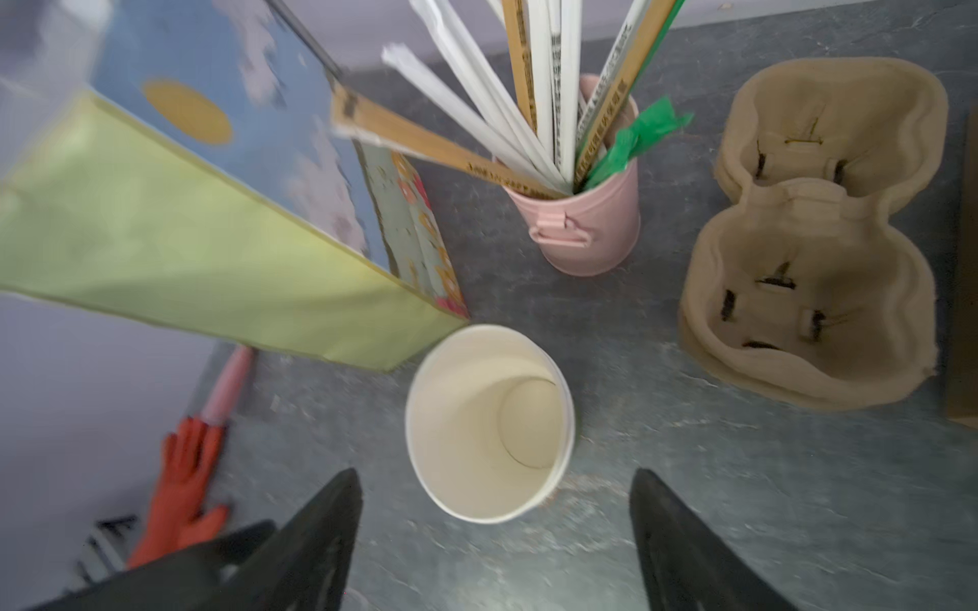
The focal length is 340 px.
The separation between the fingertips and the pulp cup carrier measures 9.1 in.
